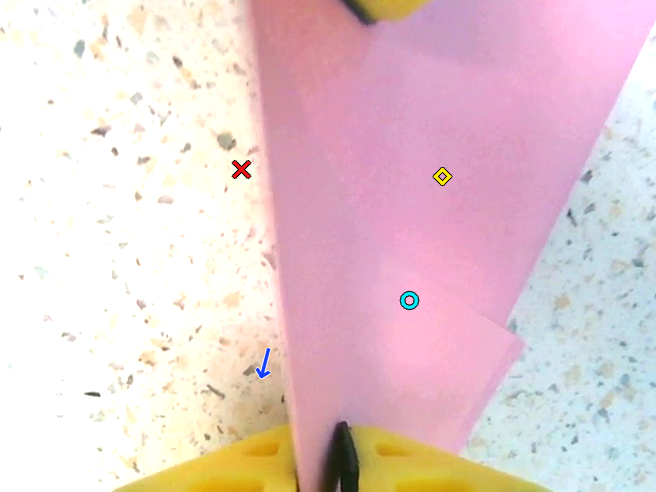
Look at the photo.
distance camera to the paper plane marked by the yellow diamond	0.103 m
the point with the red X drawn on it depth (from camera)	0.096 m
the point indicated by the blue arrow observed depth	0.095 m
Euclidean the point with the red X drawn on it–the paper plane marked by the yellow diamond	0.042 m
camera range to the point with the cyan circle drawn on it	0.101 m
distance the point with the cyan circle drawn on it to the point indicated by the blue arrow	0.034 m
